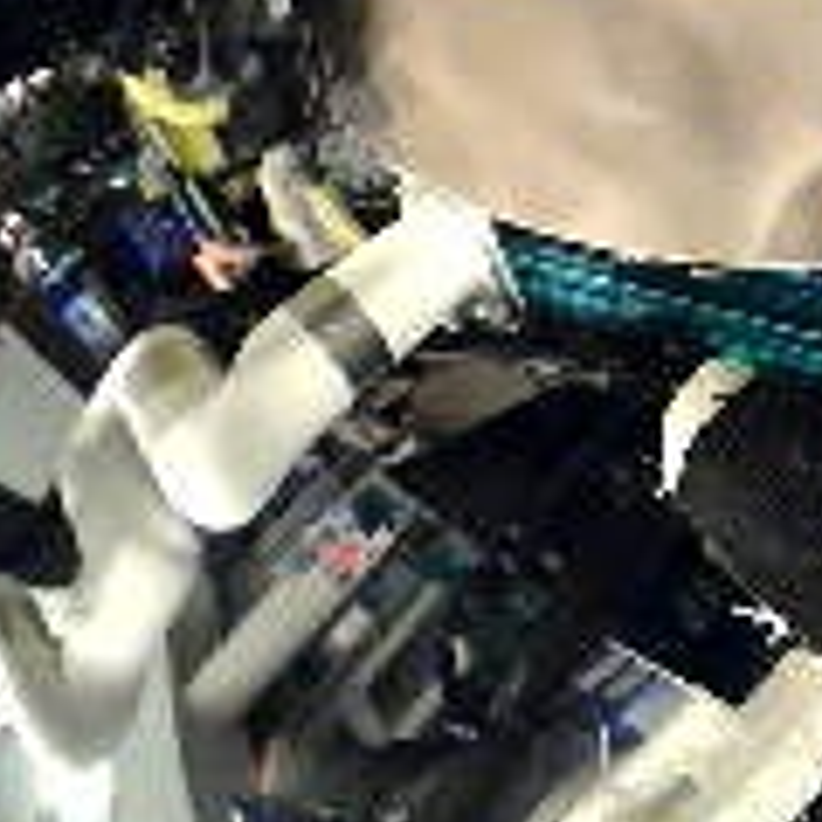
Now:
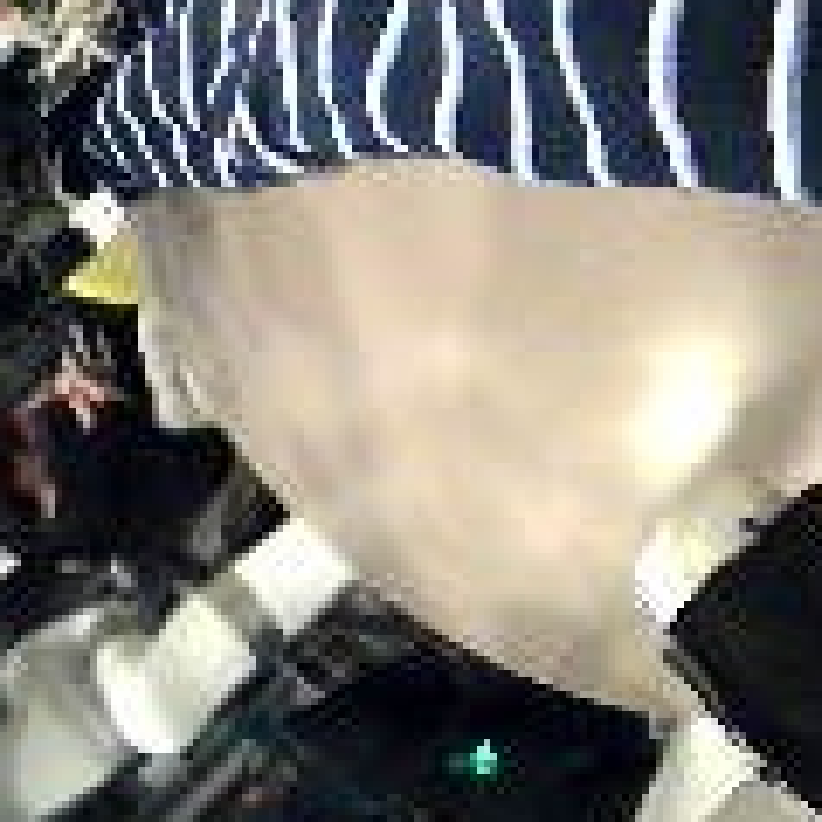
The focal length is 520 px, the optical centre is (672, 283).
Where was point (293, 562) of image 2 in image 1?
[404, 257]
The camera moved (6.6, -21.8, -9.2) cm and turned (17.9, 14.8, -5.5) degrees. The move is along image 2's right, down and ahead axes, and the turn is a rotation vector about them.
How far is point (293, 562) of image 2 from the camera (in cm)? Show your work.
Same point in image 1: (404, 257)
Lens distortion: too large to triangulate
Estimated depth ≈ 41.1 cm
